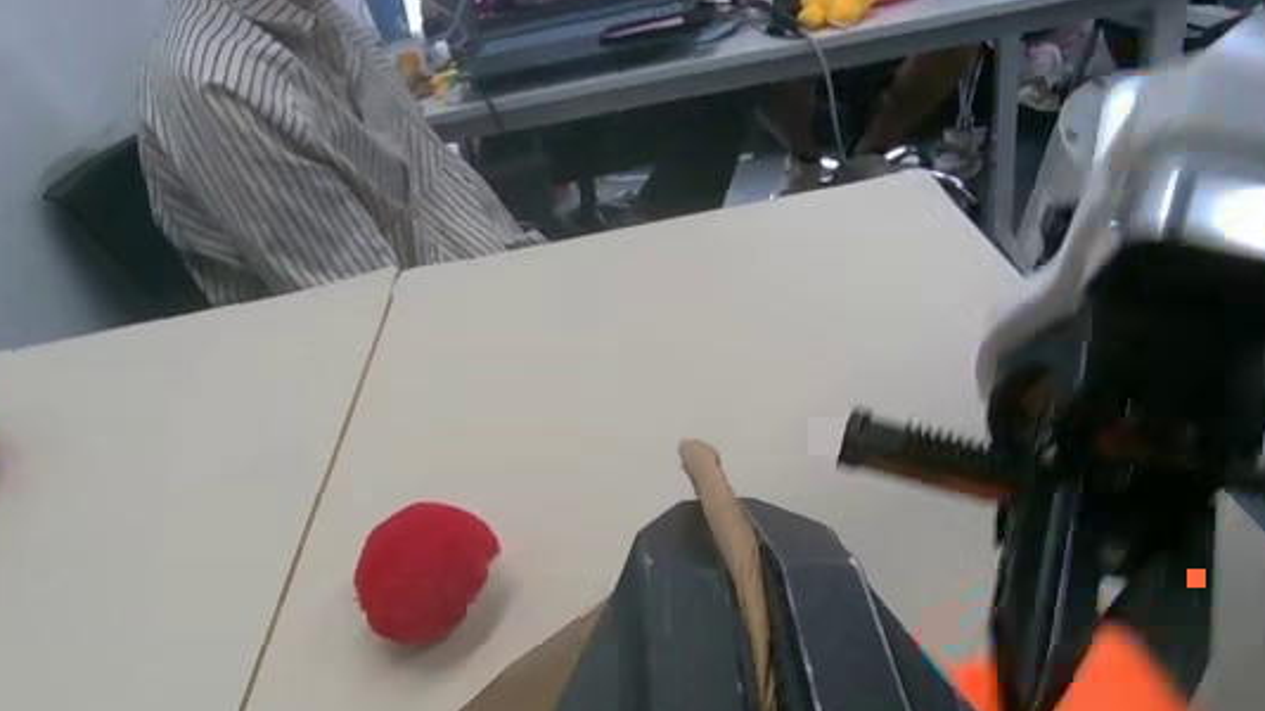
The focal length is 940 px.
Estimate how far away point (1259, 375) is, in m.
0.16
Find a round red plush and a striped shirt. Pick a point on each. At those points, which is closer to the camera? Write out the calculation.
Round red plush: pixel (420, 572), depth ≈ 38.5 cm
Striped shirt: pixel (299, 171), depth ≈ 87.3 cm
Depths: 38.5 < 87.3
Closer to the camera: round red plush
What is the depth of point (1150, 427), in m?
0.17
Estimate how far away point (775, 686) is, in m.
0.07
